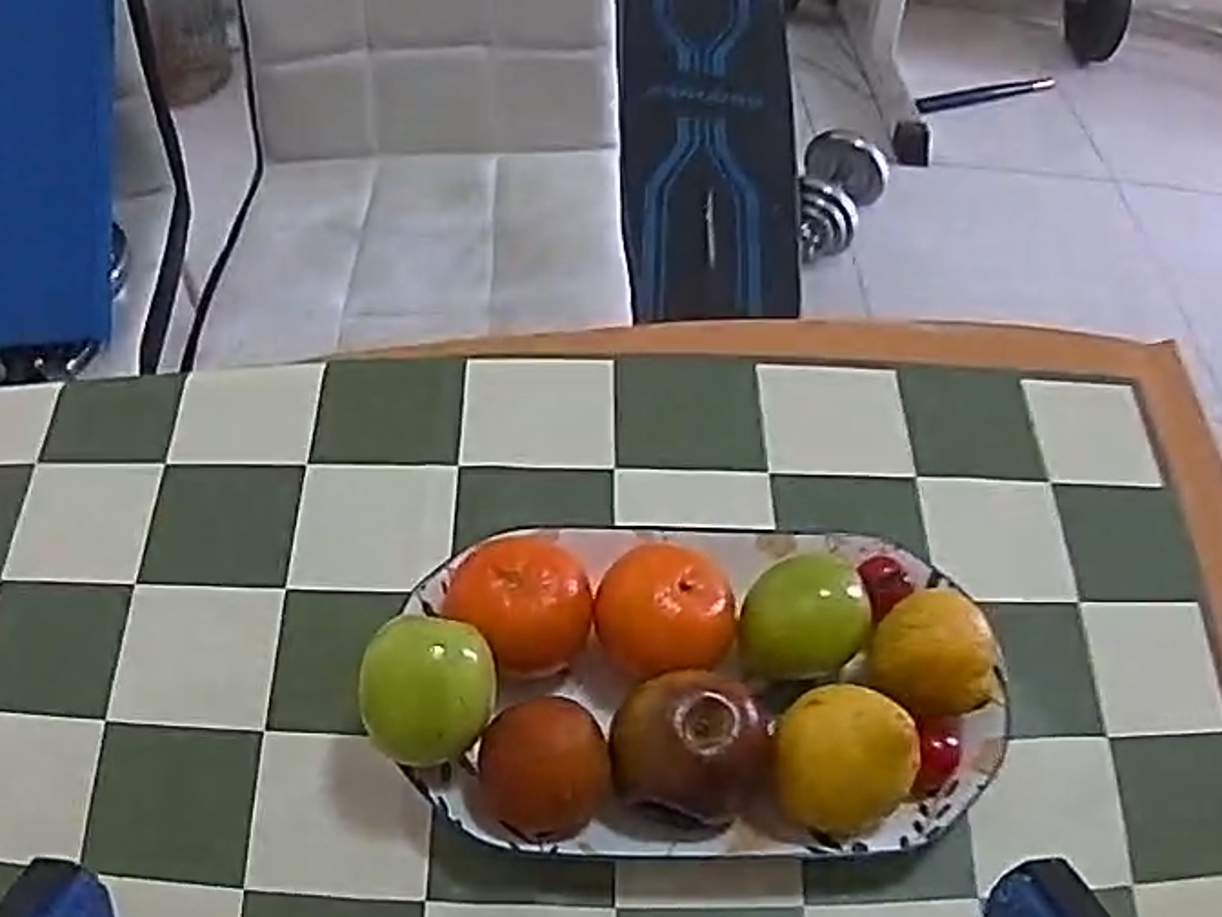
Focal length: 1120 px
(1) If the robot collected items in top-down order as shown in the photo, which of the dark reddish-brown fruit at column 544, row 763 or the green apple at column 802, row 617 would be collected earlier?
Solution: The green apple
(2) Someone sees this photo directly on a screen. Which half, right or left, should they look at to find the green apple at column 802, row 617?
Solution: Right
(3) If tape were laid horizontally from the left edge of the picture, which would it reach using less tape, the dark reddish-brown fruit at column 544, row 763 or the lemon?
Solution: The dark reddish-brown fruit
(4) If you covered the left half of this photo with your hand, would most of the lemon still be visible?
Solution: Yes
